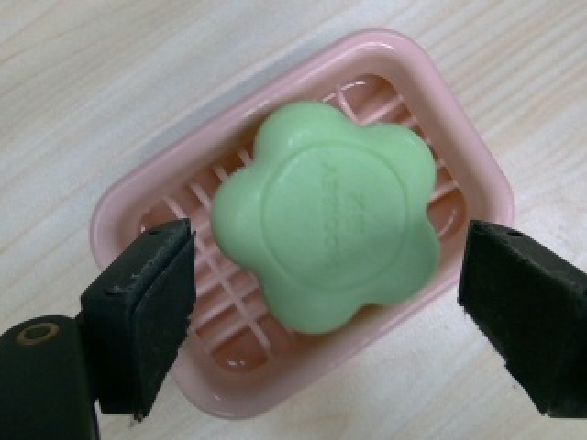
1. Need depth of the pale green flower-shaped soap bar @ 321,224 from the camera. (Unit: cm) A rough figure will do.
10 cm from the camera.
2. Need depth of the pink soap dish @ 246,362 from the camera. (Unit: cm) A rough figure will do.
14 cm from the camera.
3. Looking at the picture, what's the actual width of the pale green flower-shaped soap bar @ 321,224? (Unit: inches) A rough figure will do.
Probably around 2 in.
